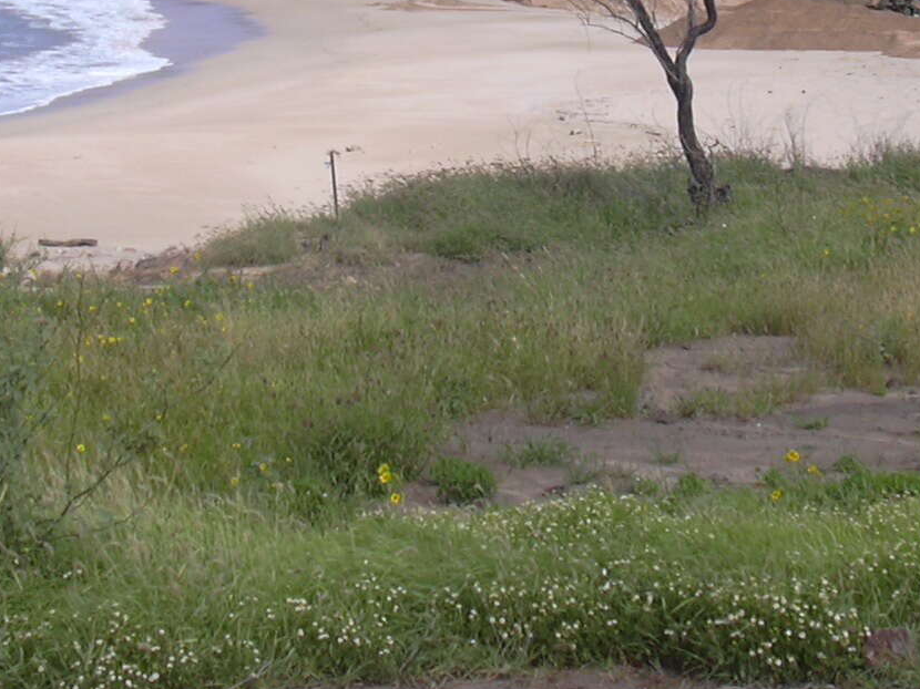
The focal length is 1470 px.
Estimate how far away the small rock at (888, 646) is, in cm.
380.9
